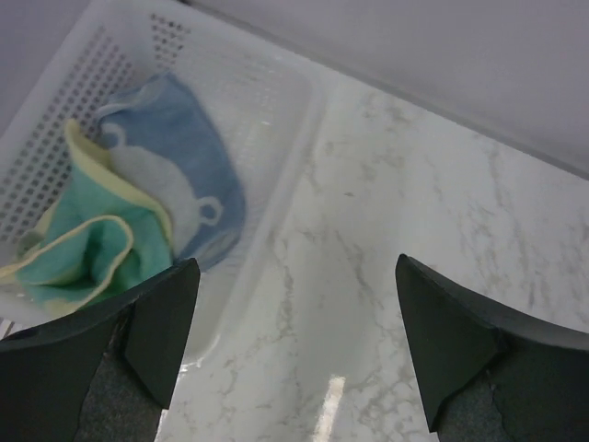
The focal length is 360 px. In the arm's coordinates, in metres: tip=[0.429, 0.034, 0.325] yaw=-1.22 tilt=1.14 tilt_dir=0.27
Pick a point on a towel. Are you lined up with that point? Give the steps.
Towel: at (162, 142)
Going straight down, the gripper lands at: (258, 299)
Error right in the image ≈ -0.120 m
Error up in the image ≈ 0.181 m
Image right, in the arm's axes = (cos(yaw), sin(yaw)) = (cos(-1.22), sin(-1.22)) = (0.344, -0.939)
Image up, in the arm's axes = (-sin(yaw), cos(yaw)) = (0.939, 0.344)
Move = error right * image right + error up * image up = -0.120 * (0.344, -0.939) + 0.181 * (0.939, 0.344) = (0.129, 0.175) m
New position = tip + move = (0.429, 0.034) + (0.129, 0.175) = (0.558, 0.209) m
Distance to move = sqrt(0.129^2 + 0.175^2) = 0.217 m
Lined up (within 0.02 m)? 0.217 >= 0.02, so no
